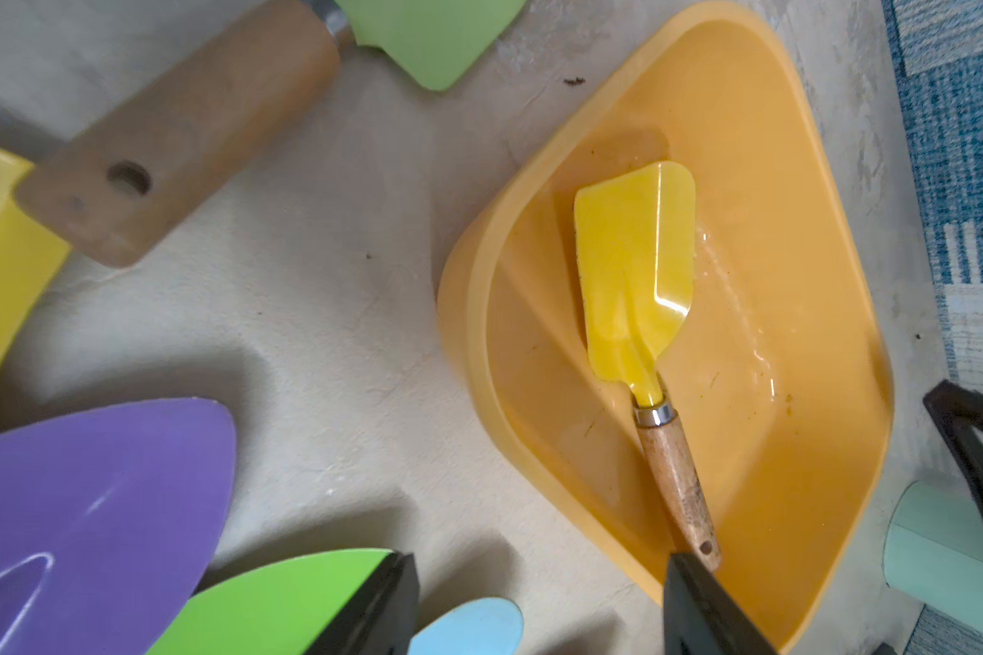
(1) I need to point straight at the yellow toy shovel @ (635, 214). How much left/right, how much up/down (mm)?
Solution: right: 35 and up: 54
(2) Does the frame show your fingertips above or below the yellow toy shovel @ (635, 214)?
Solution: below
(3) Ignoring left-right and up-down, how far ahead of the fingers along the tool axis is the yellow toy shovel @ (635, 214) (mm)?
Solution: 100
